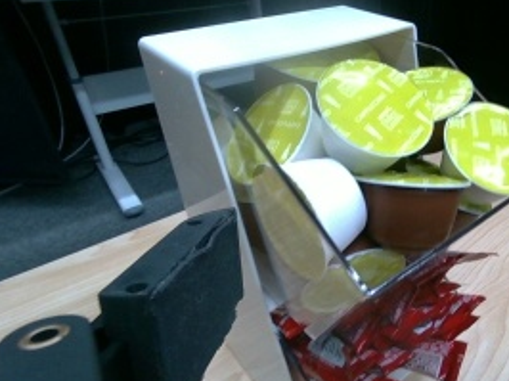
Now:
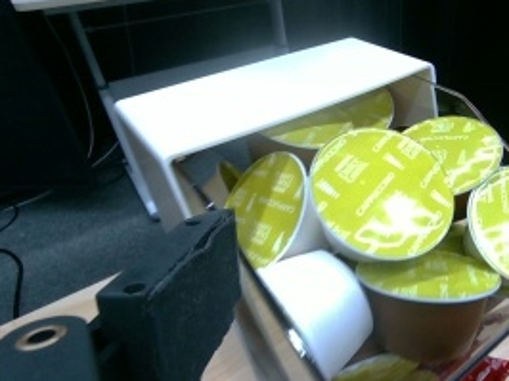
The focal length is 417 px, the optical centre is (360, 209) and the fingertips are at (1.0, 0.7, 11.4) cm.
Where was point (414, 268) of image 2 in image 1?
[400, 173]
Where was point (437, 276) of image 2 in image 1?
[419, 176]
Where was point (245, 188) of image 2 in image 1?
[255, 116]
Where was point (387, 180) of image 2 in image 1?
[379, 99]
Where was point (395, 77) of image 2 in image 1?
[381, 32]
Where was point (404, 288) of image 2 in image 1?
[393, 180]
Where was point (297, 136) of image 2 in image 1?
[301, 72]
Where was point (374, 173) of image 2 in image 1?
[369, 92]
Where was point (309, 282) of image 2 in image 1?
[316, 177]
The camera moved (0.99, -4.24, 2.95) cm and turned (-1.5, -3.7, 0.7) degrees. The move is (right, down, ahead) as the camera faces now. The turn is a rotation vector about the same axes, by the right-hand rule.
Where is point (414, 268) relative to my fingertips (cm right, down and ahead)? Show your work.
Match in image 1: (400, 173)
Lens distortion: small
Corrected for the turn = (400, 173) rotated by (1.5, 3.7, -0.7) degrees = (427, 161)
Parallax in y = 161 - 268 = -107 px
Pixels from centre = 161 - 209 = -48 px
Depth = (focal length * move down - pixels from centre * move ahead) / parallax = (417 * (-4.24) - (-48) * 2.95) / (-107) = (-1768.08 - (-141.6)) / (-107) = -1626.48 / (-107) = 15.2 cm
Right of the camera = (x - centre x) * depth / focal length = (414 - 360) * 15.2 / 417 = 2.0 cm
Down from the camera = (y - centre y) * depth / focal length = (268 - 209) * 15.2 / 417 = 2.2 cm
Offset = (right, down, depth) - fingertips = (2.0, 2.2, 15.2) - (1.0, 0.7, 11.4) = (1.0, 1.5, 3.8) cm
Between the fingers? no
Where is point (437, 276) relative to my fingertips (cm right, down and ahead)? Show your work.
Match in image 1: (419, 176)
Lens distortion: small
Corrected for the turn = (419, 176) rotated by (1.5, 3.7, -0.7) degrees = (446, 164)
Parallax in y = 164 - 276 = -112 px
Pixels from centre = 164 - 209 = -45 px
Depth = (focal length * move down - pixels from centre * move ahead) / parallax = (417 * (-4.24) - (-45) * 2.95) / (-112) = (-1768.08 - (-132.75)) / (-112) = -1635.33 / (-112) = 14.6 cm
Right of the camera = (x - centre x) * depth / focal length = (437 - 360) * 14.6 / 417 = 2.7 cm
Down from the camera = (y - centre y) * depth / focal length = (276 - 209) * 14.6 / 417 = 2.3 cm
Offset = (right, down, depth) - fingertips = (2.7, 2.3, 14.6) - (1.0, 0.7, 11.4) = (1.7, 1.6, 3.2) cm
Between the fingers? no
